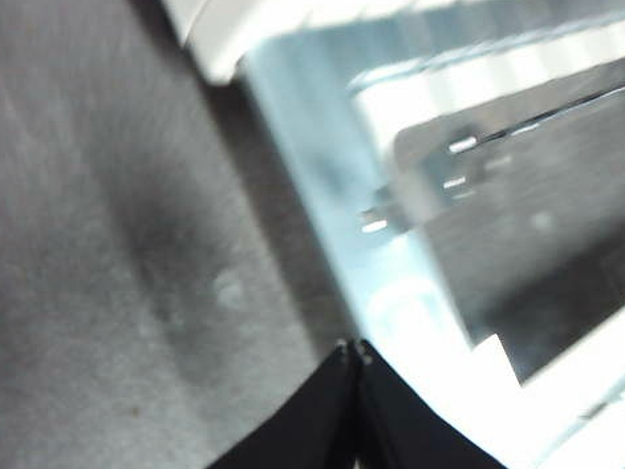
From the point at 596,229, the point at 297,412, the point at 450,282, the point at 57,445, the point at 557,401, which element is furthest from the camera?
the point at 596,229

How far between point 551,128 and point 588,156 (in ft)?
0.087

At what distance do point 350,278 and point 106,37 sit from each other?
0.110m

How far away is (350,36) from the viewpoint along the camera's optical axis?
185 millimetres

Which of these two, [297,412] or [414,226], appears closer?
[297,412]

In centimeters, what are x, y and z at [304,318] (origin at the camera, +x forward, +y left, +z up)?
(20.3, 0.3, -2.8)

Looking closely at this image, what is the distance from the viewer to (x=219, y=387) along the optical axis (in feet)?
0.608

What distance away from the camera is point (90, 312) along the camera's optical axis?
0.174 m

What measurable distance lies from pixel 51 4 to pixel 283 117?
84 millimetres

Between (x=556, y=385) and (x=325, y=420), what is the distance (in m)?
0.125

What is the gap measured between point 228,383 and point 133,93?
95mm

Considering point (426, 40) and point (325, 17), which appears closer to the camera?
point (325, 17)

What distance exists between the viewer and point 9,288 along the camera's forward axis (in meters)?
0.167

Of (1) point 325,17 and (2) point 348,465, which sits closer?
(2) point 348,465

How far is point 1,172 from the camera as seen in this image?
0.173 metres

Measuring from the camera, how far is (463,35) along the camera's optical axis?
0.690ft

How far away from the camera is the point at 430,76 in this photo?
0.196 m

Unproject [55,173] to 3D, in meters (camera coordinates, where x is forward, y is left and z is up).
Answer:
(0.179, 0.073, 0.017)

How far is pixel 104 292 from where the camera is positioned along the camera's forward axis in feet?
0.581

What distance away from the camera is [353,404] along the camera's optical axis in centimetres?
10.9

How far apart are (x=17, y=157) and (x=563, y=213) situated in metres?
0.222

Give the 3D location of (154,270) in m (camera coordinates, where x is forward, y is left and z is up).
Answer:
(0.185, 0.047, -0.011)

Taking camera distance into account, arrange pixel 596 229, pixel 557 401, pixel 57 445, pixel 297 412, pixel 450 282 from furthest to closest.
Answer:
1. pixel 596 229
2. pixel 450 282
3. pixel 557 401
4. pixel 57 445
5. pixel 297 412
